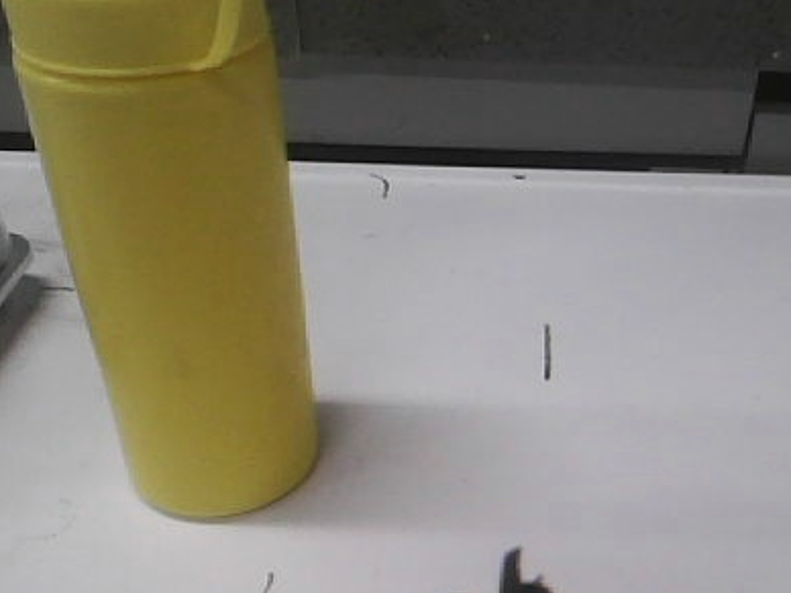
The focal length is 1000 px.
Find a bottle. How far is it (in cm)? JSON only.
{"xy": [168, 237], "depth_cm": 25.5}
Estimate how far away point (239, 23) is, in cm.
22.5
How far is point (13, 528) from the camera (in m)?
0.317
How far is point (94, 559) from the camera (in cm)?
30.8
